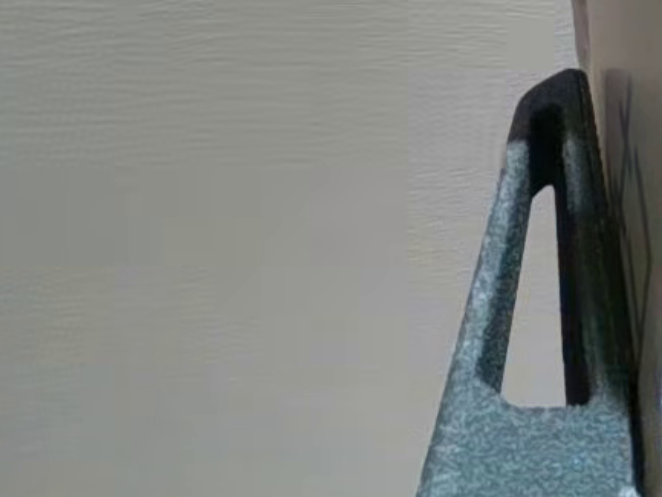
distance from camera to the spot at (216, 214) ... 8 inches.
the spot at (2, 22) camera distance ... 7 inches.
range to the spot at (369, 202) ... 9 inches.
